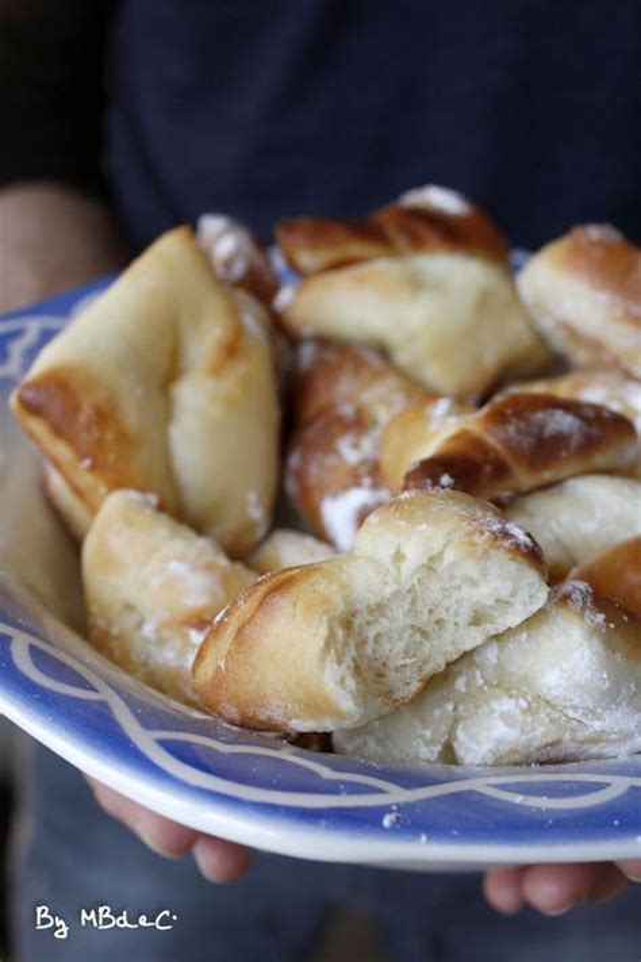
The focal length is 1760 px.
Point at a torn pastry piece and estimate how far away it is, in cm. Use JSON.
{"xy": [369, 616], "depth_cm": 36.1}
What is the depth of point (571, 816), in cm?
33.8
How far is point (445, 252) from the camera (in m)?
0.50
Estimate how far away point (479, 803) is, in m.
0.34
